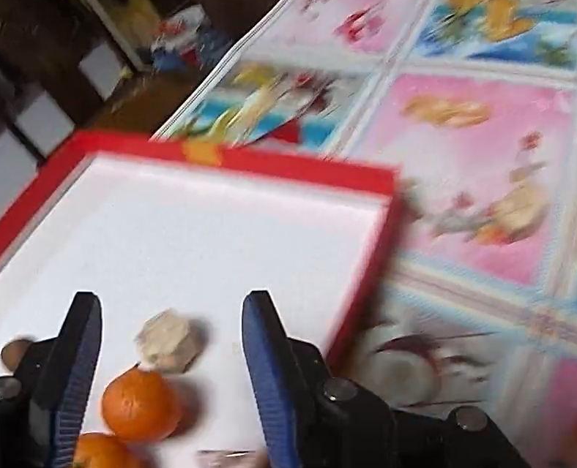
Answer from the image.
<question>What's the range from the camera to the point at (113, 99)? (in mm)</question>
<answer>1119 millimetres</answer>
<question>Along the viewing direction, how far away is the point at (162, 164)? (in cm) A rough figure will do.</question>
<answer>29 centimetres</answer>
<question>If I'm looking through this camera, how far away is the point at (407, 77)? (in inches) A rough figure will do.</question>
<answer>11 inches</answer>
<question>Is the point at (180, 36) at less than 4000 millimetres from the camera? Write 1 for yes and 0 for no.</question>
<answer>1</answer>
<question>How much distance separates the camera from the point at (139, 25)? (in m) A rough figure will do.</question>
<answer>1.94 metres</answer>
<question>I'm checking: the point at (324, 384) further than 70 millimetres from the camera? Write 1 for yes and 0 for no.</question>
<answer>1</answer>
